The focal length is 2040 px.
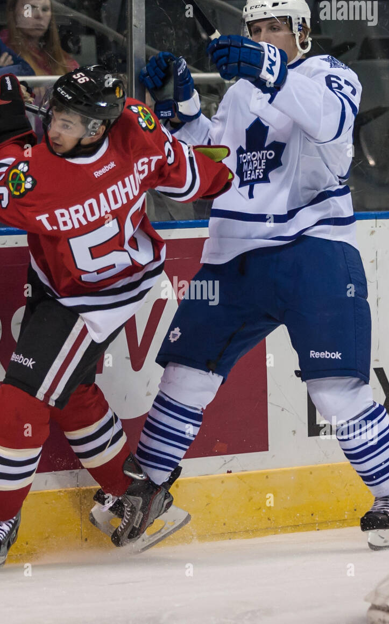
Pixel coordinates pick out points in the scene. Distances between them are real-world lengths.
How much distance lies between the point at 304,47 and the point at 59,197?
3.47 feet

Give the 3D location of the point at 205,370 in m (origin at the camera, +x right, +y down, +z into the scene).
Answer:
(0.03, 0.17, 5.81)

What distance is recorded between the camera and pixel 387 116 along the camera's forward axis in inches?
283

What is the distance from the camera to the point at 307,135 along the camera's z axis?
5.33 m

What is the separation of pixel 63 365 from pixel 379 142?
88.4 inches

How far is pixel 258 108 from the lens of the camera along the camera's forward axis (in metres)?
5.57

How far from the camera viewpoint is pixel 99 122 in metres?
5.09

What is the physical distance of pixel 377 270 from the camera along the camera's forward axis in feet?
22.4

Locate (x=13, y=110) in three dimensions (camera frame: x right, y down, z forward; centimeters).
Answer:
(-46, -51, 515)

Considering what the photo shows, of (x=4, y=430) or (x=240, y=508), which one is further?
(x=240, y=508)

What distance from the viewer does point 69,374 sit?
5304mm

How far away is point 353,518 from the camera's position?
268 inches

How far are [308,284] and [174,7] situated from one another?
1.27 metres

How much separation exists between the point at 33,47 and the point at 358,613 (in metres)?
2.10

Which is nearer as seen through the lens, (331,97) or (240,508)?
(331,97)

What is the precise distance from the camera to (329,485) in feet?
22.1

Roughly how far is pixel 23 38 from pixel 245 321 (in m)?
1.08

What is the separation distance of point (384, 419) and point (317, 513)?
101 centimetres

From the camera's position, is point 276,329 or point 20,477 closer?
point 20,477

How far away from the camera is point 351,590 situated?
17.3 feet

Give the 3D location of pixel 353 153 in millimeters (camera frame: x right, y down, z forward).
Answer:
(553, -549, 7100)
